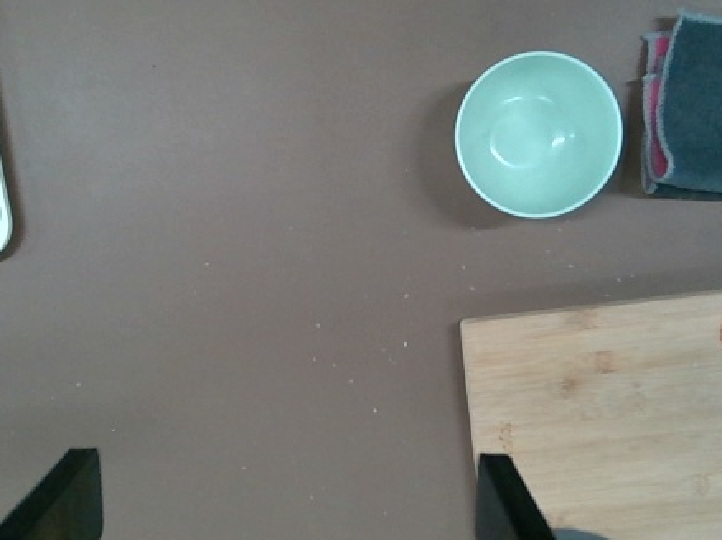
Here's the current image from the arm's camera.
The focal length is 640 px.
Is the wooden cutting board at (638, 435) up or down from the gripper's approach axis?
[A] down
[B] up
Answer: [A]
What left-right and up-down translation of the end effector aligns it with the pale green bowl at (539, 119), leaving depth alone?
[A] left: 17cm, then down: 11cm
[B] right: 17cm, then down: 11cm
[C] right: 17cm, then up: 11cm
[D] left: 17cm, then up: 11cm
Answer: [C]
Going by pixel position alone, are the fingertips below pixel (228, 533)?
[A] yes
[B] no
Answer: [B]
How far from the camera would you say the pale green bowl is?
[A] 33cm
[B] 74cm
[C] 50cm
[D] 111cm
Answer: [C]
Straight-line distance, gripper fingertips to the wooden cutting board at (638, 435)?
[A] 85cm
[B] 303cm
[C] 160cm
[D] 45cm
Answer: [D]
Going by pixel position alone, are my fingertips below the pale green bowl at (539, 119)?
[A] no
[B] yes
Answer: [B]
